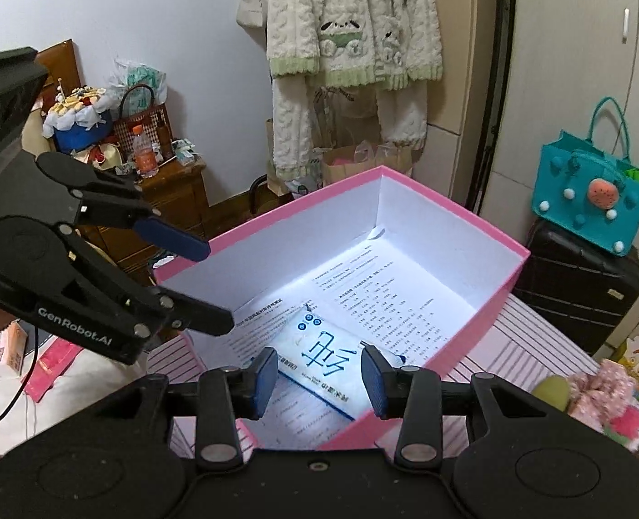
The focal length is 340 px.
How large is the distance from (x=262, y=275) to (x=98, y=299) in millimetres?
242

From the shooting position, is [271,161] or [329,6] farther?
[271,161]

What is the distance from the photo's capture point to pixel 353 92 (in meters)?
1.213

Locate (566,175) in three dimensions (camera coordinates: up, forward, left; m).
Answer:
(0.200, 0.605, -0.562)

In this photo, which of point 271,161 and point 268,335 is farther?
point 271,161

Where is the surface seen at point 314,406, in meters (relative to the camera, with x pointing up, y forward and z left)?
(-0.129, 0.278, 0.004)

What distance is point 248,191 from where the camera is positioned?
160.6 centimetres

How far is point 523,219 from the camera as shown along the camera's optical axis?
3.001ft

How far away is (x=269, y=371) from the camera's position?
5.11 inches

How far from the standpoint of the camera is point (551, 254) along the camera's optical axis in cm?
69.2

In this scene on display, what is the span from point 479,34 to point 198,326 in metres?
1.151

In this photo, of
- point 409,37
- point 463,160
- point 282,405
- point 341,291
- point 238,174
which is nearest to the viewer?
point 282,405

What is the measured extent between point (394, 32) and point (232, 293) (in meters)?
0.890

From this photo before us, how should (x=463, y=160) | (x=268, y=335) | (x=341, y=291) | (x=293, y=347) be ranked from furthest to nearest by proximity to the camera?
(x=463, y=160) → (x=341, y=291) → (x=268, y=335) → (x=293, y=347)

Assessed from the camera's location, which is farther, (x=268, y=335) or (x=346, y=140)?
(x=346, y=140)

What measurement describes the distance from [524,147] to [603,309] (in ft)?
1.626

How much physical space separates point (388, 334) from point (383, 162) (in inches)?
32.85

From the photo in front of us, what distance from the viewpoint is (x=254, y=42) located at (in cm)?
119.4

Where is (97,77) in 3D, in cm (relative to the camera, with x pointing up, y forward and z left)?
(66.5, 88.8, 78.6)

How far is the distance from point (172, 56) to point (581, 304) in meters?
1.551

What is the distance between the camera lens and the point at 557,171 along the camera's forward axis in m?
0.619

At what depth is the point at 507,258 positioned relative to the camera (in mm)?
291

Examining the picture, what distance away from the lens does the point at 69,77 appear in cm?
78.0
